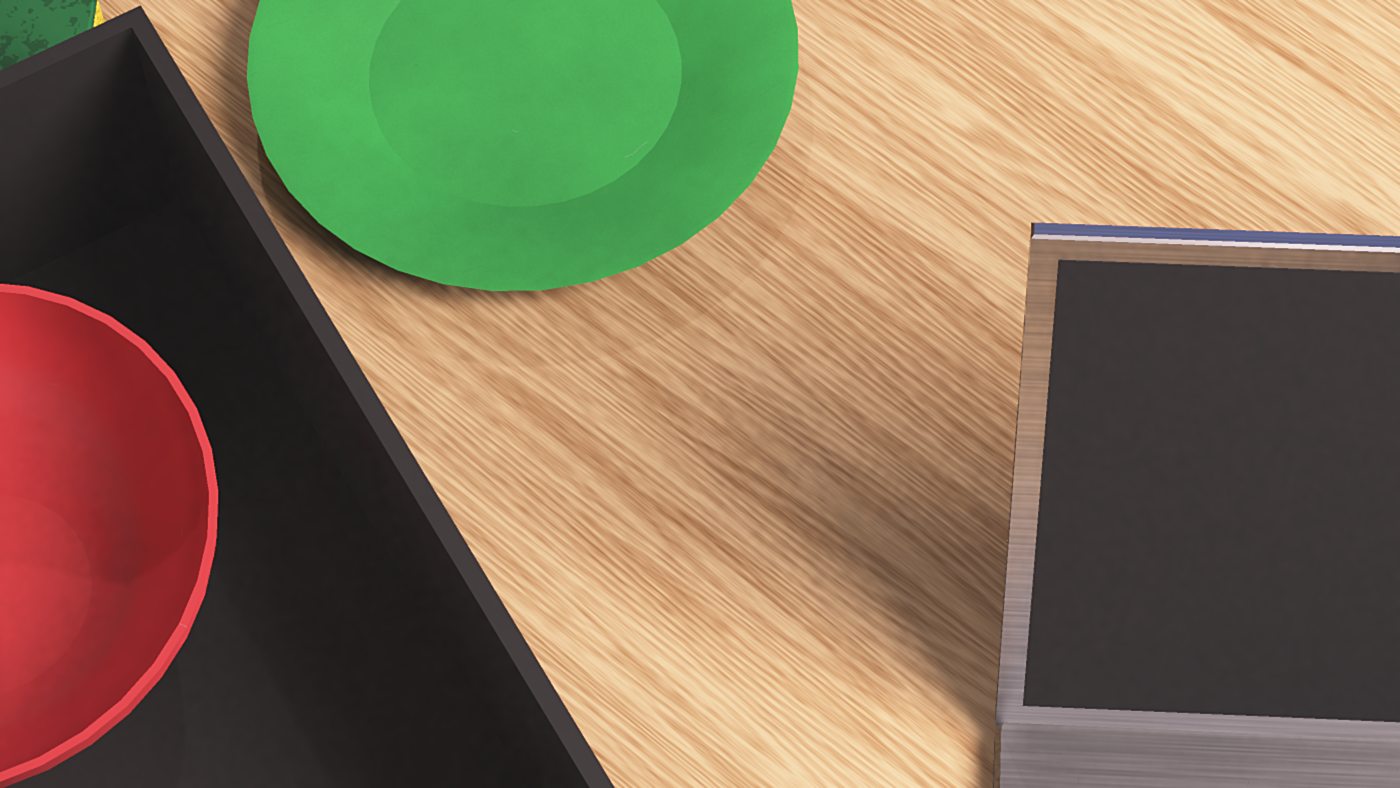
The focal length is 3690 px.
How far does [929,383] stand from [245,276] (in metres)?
0.256

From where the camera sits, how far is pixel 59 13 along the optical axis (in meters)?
1.420

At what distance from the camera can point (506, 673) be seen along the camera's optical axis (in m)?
1.222

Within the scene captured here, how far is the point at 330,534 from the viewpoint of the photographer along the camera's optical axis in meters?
1.351

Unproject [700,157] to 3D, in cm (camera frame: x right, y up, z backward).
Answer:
(0.0, 9.1, -141.6)

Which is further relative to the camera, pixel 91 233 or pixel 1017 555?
pixel 91 233

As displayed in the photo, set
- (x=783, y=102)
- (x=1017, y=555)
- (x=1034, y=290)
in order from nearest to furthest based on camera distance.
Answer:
(x=1034, y=290)
(x=1017, y=555)
(x=783, y=102)

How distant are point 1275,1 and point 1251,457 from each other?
0.308 meters

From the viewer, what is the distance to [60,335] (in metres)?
1.263

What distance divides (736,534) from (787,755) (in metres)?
0.089

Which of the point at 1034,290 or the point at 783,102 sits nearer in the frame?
the point at 1034,290

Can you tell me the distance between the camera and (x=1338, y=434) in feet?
3.939

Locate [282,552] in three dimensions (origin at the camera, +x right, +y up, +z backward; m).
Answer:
(-0.152, -0.058, -1.347)

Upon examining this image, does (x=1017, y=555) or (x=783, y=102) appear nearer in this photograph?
(x=1017, y=555)

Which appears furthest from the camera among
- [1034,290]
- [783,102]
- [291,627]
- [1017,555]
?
[783,102]

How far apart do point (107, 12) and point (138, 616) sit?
0.320m

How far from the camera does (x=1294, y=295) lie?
3.819ft

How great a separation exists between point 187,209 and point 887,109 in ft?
0.896

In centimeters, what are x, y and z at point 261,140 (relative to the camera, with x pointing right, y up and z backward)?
(-16.8, 9.7, -141.6)

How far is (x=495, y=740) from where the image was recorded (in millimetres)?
1310

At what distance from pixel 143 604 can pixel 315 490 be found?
0.125m

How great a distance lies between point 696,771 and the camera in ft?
4.283

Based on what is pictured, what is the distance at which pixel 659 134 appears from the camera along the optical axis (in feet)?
4.691
